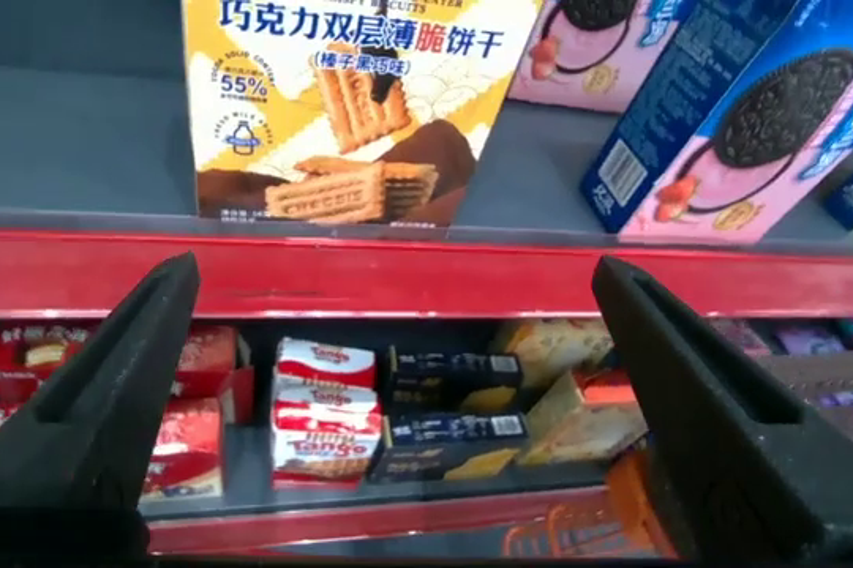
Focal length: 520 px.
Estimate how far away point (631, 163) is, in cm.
26.6
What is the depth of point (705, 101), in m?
0.224
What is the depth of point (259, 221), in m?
0.231
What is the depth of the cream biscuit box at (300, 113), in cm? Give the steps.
True size ≈ 11.8 cm
Endpoints: (190, 113), (496, 113)
Size in the image = 496 − 190 = 306 px
Depth = focal length × true size ÷ size in the image = 520 × 11.8 ÷ 306 = 20.1 cm
